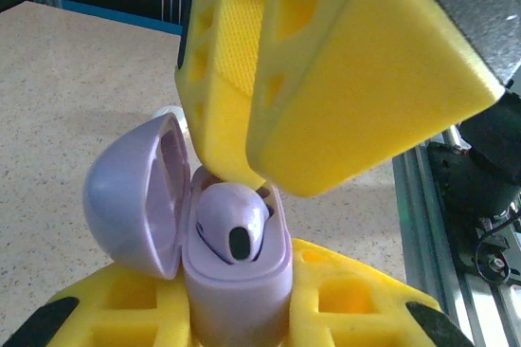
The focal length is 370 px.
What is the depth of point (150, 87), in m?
0.544
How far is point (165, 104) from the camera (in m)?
0.516
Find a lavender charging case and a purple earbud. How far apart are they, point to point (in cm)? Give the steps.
Lavender charging case: at (241, 290), depth ≈ 5.8 cm
Purple earbud: at (231, 225), depth ≈ 6.1 cm
Offset in the image plane ≈ 1.0 cm
Depth offset = 6.1 - 5.8 = 0.3 cm
Distance = √(offset in the image plane² + depth offset²) = √(1.0² + 0.3²) = 1.0 cm
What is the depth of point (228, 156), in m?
0.079
